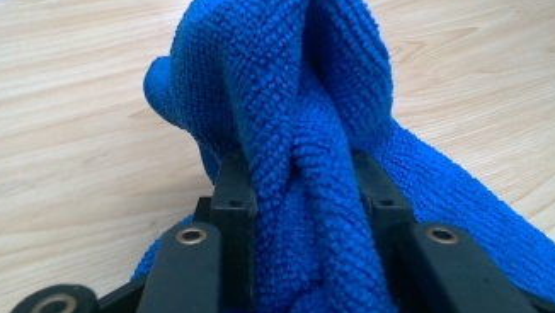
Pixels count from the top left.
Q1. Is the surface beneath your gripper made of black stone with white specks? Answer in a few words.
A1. No, it's pale with wood grain.

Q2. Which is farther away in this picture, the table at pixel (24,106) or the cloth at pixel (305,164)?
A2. Ranking the table at pixel (24,106) and the cloth at pixel (305,164) by depth, the farther comes out as the table.

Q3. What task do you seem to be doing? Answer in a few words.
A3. Picking up or folding a cloth

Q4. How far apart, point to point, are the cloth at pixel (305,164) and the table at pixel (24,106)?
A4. The cloth at pixel (305,164) and the table at pixel (24,106) are 22.1 cm apart.

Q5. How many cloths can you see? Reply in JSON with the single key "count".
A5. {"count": 1}

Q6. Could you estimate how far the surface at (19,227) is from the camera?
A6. The camera depth at the surface at (19,227) is 17.7 cm.

